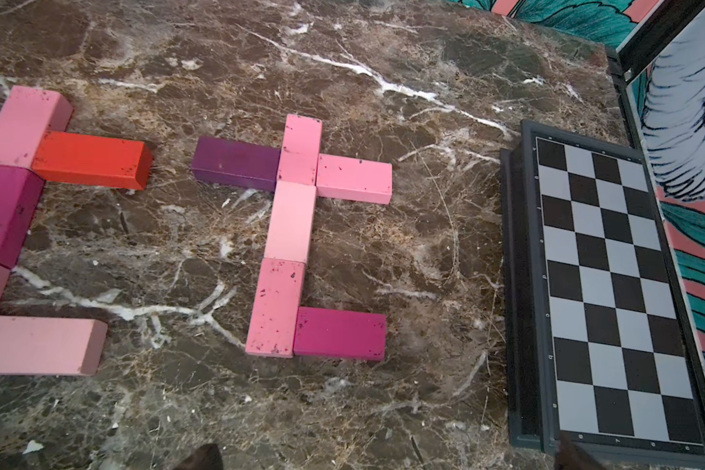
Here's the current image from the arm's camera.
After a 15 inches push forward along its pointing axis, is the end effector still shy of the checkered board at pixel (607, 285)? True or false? False
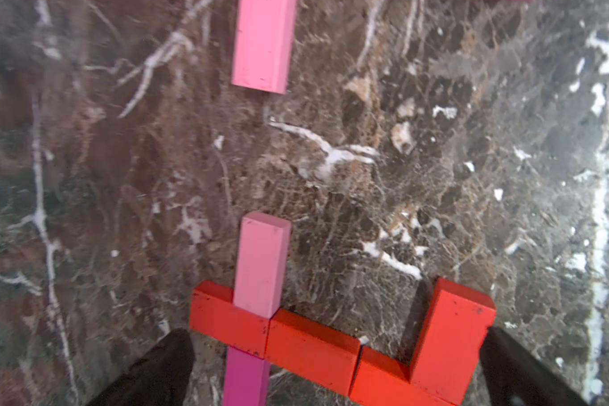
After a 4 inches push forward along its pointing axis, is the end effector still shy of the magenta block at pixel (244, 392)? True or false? False
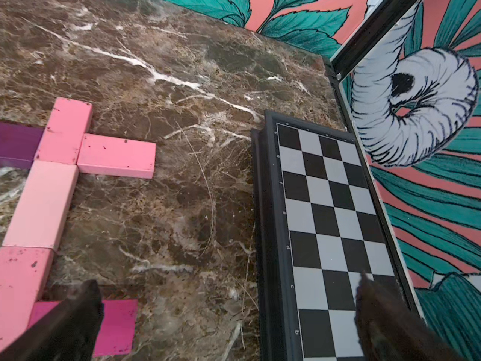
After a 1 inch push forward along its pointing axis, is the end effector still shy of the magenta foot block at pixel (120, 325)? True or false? True
